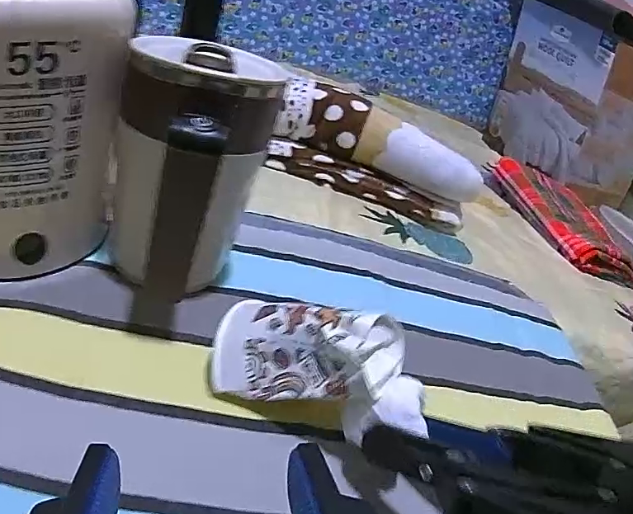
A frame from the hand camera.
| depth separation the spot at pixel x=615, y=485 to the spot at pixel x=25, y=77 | 4.9 cm |
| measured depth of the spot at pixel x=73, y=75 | 21.4 cm |
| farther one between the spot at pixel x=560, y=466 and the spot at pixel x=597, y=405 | The spot at pixel x=597, y=405 |
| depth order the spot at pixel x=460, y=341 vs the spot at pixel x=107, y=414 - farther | The spot at pixel x=460, y=341 |
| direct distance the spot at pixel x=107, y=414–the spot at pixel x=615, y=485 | 21.2 cm |
